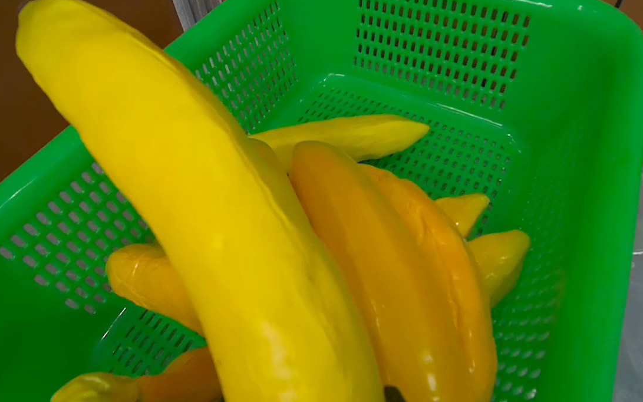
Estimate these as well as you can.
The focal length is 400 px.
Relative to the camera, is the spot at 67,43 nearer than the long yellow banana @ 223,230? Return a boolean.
False
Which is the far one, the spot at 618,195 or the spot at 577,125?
I'd go with the spot at 577,125.
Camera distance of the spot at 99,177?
About 230 mm.
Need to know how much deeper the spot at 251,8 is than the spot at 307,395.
Around 228 mm, I think.
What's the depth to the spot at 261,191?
It's 86 mm away.
